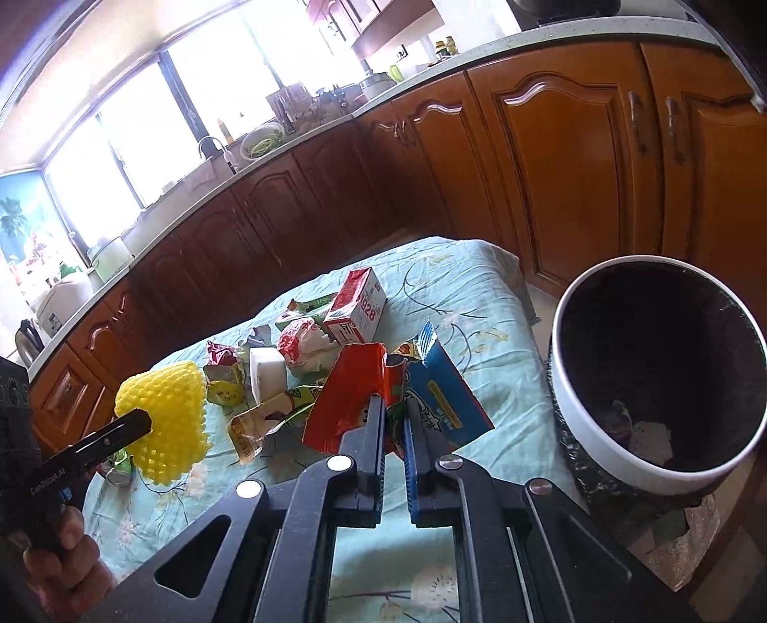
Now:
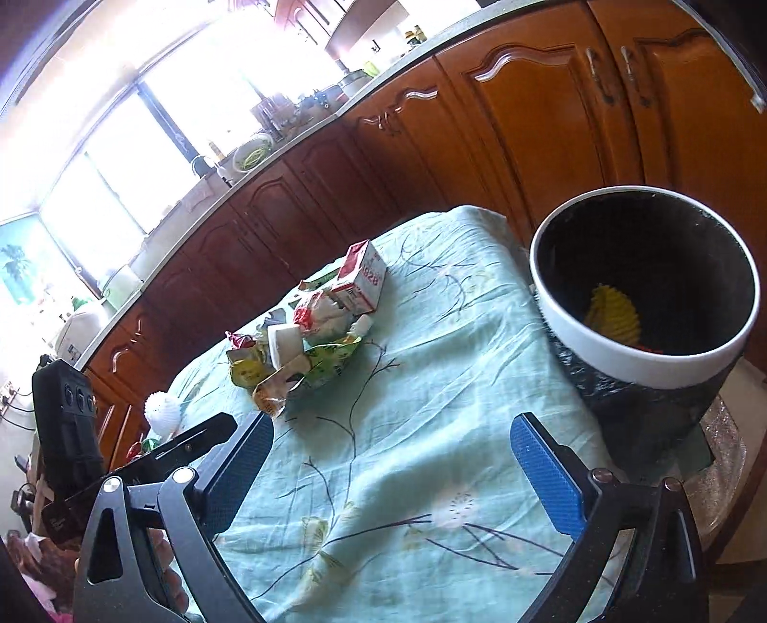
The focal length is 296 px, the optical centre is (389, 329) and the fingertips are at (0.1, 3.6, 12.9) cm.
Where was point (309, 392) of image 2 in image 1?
[289, 431]
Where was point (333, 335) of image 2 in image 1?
[320, 371]
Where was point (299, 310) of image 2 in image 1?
[286, 337]
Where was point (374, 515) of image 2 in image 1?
[350, 584]
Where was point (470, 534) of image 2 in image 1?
[448, 615]
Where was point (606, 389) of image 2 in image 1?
[607, 489]
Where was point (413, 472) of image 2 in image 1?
[398, 551]
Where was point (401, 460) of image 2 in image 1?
[386, 536]
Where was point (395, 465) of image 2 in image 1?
[379, 540]
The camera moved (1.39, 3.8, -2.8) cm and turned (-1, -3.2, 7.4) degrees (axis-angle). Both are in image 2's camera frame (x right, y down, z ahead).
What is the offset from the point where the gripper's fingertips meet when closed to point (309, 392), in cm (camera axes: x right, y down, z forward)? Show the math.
Match in image 1: (289, 431)
Lens distortion: too large to triangulate
Depth ≈ 29.1 cm
Right of the camera ≈ -8.2 cm
Down from the camera ≈ 6.5 cm
Offset = (right, down, depth) - fingertips = (-8.2, 6.5, 29.1) - (0.1, 3.6, 12.9) = (-8.3, 2.9, 16.2) cm
Between the fingers? no
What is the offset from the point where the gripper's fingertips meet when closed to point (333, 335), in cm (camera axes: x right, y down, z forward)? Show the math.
Match in image 1: (320, 371)
Lens distortion: small
Corrected for the turn = (320, 371) rotated by (1, 3.2, -7.4) degrees = (343, 373)
Shift in y = 373 - 335 = 38 px
Pixels from centre = 373 - 329 = 44 px
Depth = (focal length × move down - pixels from centre × move ahead) / shift = (296 × 3.8 - 44 × (-2.8)) / 38 = (1124.8 - (-123.2)) / 38 = 1248 / 38 = 32.8 cm
Right of the camera = (x - centre x) × depth / focal length = (333 - 389) × 32.8 / 296 = -6.2 cm
Down from the camera = (y - centre y) × depth / focal length = (335 - 329) × 32.8 / 296 = 0.7 cm
Offset = (right, down, depth) - fingertips = (-6.2, 0.7, 32.8) - (0.1, 3.6, 12.9) = (-6.3, -2.9, 19.9) cm
Between the fingers? no
